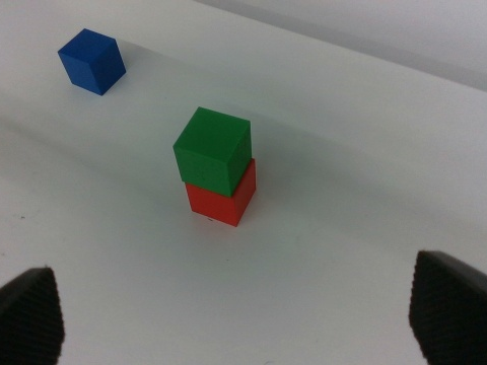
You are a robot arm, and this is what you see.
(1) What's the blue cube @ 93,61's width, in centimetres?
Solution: 7.5 cm
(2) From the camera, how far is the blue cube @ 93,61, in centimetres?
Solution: 53.2 cm
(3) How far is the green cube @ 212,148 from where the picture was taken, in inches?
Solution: 14.9 in
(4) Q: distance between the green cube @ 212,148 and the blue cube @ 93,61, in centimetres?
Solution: 23.6 cm
